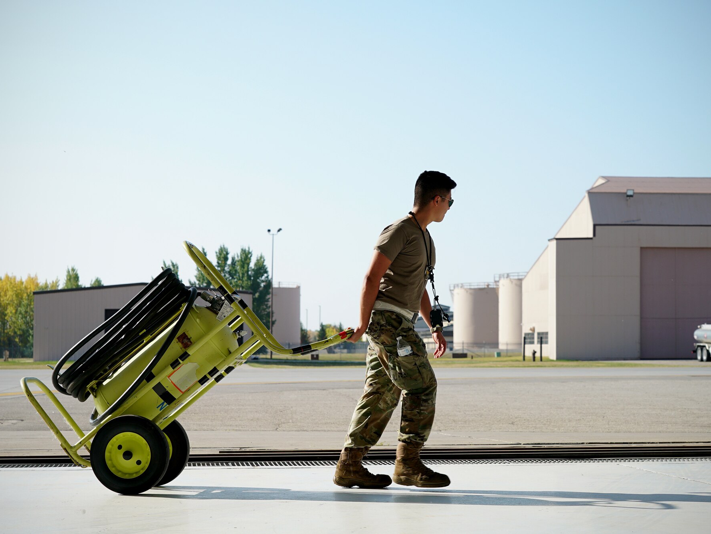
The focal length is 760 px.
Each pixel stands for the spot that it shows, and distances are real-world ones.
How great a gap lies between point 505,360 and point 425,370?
160 ft

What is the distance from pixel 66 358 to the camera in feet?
14.7

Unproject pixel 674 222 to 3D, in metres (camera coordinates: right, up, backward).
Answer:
(22.08, 3.08, -52.82)

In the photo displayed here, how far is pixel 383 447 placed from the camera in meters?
6.71

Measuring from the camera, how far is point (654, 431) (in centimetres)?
858

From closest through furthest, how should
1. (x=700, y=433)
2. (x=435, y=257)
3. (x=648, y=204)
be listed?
1. (x=435, y=257)
2. (x=700, y=433)
3. (x=648, y=204)

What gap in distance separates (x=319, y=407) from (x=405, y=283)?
7.74m

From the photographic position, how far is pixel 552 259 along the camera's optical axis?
51479mm

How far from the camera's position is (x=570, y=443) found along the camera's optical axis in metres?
6.97

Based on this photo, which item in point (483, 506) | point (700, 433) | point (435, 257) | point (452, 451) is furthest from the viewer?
point (700, 433)

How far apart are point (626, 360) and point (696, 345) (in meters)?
6.39

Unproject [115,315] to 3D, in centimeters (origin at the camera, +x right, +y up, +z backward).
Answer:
(-151, -31, -481)

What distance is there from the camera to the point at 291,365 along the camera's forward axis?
37732mm

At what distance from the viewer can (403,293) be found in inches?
191

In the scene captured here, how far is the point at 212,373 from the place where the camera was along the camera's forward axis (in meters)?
4.77

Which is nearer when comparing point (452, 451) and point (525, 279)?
point (452, 451)

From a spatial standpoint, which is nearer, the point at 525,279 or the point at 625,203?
the point at 625,203

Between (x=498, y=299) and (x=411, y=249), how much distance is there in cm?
7601

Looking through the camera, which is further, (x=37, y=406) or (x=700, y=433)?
(x=700, y=433)

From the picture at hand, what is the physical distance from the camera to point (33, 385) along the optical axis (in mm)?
18061

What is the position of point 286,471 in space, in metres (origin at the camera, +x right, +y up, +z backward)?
(-0.51, -1.50, -5.62)

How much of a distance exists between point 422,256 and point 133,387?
1971 mm

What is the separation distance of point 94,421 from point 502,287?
226 ft
